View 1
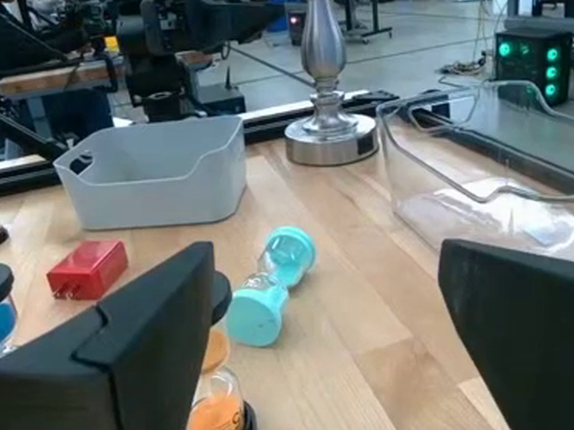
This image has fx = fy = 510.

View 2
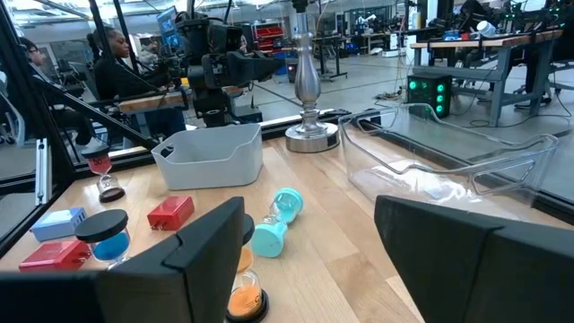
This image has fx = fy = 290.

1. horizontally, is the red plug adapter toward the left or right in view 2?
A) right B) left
B
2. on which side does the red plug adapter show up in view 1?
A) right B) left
B
